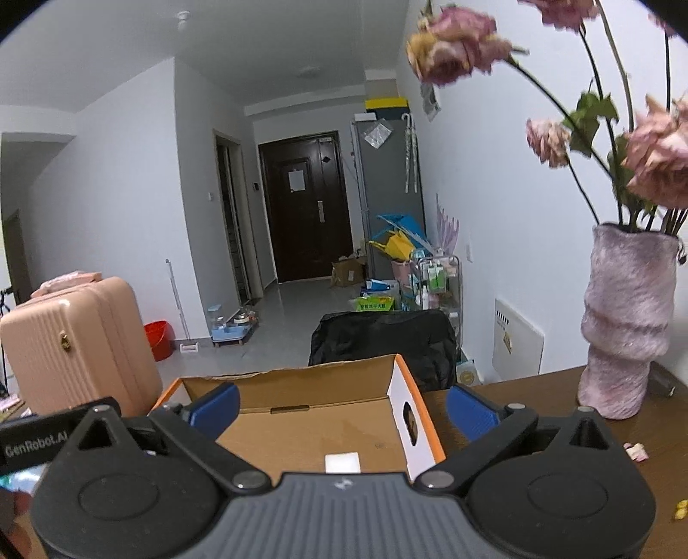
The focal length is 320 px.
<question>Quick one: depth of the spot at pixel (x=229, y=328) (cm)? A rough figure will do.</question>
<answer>270</answer>
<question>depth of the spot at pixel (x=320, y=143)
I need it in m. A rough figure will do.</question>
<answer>4.11</answer>
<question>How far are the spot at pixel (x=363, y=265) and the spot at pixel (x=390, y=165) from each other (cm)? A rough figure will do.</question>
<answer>165</answer>
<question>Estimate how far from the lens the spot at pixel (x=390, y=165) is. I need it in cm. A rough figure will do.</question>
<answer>258</answer>
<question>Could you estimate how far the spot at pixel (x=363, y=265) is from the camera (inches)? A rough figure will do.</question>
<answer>160</answer>
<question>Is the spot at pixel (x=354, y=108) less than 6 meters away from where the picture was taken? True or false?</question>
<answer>True.</answer>
